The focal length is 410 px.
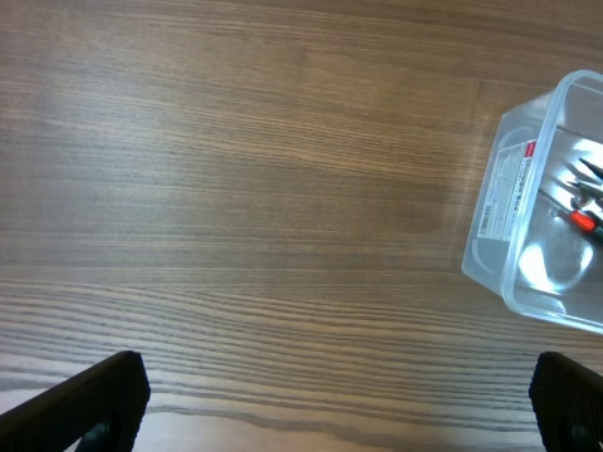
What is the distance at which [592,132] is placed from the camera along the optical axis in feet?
1.231

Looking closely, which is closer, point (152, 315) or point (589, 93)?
point (589, 93)

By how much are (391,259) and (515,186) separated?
12.7 centimetres

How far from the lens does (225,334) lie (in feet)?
1.218

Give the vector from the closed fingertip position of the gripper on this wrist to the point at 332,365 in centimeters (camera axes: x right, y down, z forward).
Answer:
(2.1, 9.7, 28.5)

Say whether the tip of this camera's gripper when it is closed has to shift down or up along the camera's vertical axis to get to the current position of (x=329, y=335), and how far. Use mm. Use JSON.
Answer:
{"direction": "down", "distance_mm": 68}

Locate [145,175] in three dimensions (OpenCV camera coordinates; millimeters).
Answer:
(-130, -43, 356)

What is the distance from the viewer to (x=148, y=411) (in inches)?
14.68

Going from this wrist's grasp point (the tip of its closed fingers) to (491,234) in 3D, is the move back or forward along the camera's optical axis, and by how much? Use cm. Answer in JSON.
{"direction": "forward", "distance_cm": 23.2}

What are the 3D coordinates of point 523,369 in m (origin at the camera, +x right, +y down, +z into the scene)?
(0.226, 0.147, 0.393)

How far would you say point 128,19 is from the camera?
346mm

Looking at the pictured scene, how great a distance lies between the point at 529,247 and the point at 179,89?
355 mm

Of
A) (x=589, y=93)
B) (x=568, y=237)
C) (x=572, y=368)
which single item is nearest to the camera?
(x=572, y=368)

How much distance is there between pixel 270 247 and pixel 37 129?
0.210 meters

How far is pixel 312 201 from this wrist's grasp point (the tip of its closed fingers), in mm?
277

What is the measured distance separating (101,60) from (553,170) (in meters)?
0.418

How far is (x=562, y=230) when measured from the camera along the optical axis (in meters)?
0.383

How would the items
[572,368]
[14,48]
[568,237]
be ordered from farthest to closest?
[568,237] → [14,48] → [572,368]

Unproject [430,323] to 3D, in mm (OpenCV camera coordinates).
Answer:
(124, 94, 382)

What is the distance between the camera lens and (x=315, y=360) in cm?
37.8

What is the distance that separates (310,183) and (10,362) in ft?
0.959

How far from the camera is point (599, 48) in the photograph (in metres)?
0.370

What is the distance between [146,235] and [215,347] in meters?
0.115

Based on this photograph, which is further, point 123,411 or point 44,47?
point 44,47

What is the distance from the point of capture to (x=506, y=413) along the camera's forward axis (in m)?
0.395

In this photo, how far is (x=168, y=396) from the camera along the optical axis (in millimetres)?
373
